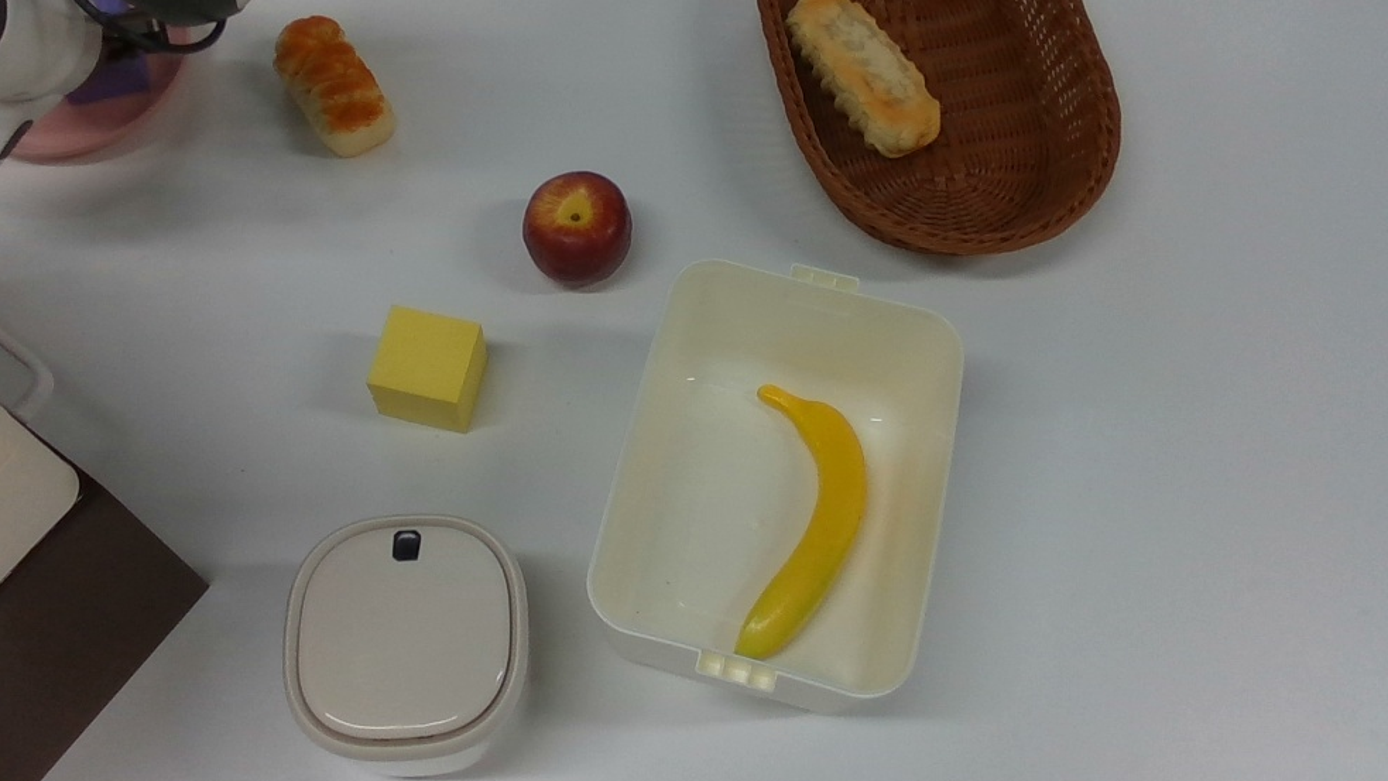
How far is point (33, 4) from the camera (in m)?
0.641
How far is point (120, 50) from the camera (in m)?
0.904
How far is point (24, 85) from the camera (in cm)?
68.2
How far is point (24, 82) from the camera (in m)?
0.678
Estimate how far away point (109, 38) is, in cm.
85.0
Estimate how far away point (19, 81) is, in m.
0.667
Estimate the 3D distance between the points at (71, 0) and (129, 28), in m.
0.134
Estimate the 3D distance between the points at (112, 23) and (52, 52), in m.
0.195
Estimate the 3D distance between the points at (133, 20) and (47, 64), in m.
0.210
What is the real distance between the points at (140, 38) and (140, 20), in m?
0.015
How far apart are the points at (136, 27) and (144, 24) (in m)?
0.006
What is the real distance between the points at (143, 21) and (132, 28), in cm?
0.9
